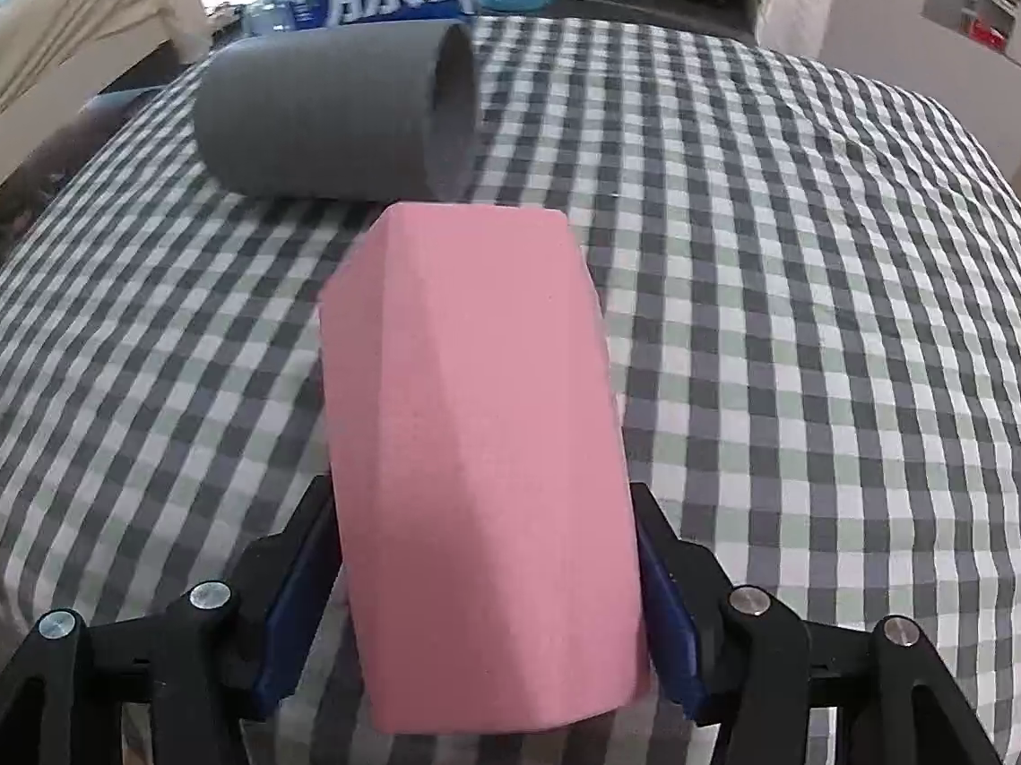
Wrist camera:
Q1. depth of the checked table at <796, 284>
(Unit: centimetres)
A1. Approx. 17.7 centimetres

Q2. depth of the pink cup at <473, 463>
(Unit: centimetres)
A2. Approx. 8.4 centimetres

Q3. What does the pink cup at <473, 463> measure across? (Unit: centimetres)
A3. Approx. 5.1 centimetres

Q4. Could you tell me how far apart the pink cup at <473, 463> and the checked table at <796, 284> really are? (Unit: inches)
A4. Approx. 6.1 inches

